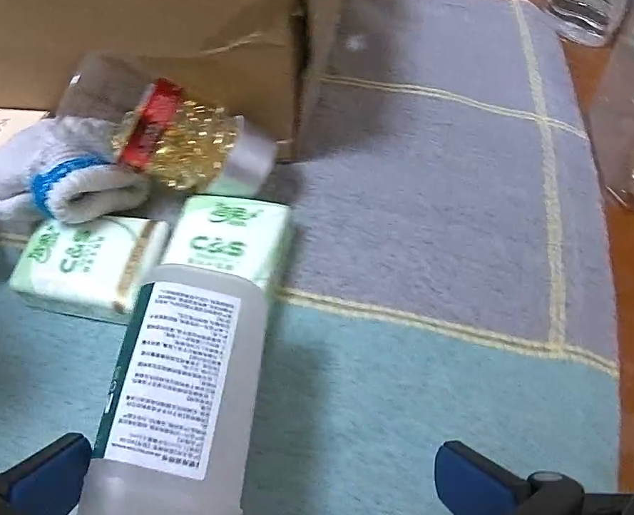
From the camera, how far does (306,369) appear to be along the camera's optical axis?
20.3 cm

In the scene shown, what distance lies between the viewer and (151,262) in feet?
0.678

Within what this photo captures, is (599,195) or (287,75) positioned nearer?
(287,75)

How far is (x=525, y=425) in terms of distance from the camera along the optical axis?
0.192 meters

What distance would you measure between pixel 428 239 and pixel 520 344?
6.4 cm

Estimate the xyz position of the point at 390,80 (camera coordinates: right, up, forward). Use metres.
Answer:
(0.046, 0.108, 0.308)

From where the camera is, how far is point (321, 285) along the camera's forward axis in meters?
0.224

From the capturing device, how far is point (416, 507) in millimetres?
174

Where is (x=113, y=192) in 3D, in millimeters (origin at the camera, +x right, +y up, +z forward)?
(-90, 31, 223)

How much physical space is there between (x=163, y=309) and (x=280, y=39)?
0.120 m

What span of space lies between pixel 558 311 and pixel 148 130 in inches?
7.53

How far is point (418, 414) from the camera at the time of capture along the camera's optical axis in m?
0.194

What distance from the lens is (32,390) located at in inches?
7.50

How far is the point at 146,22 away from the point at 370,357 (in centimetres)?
16.4

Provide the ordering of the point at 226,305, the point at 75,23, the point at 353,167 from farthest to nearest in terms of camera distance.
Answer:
the point at 353,167 > the point at 75,23 > the point at 226,305

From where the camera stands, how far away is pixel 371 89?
30.2 cm

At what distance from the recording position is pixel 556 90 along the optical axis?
31.8 cm

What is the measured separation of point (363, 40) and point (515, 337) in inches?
8.66

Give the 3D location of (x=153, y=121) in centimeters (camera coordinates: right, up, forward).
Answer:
(-6.3, 5.5, 19.8)

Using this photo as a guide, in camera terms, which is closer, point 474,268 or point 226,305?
point 226,305

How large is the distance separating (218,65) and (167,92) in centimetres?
2.6

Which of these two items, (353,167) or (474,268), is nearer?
(474,268)

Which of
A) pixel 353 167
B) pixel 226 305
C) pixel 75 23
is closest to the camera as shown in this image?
pixel 226 305
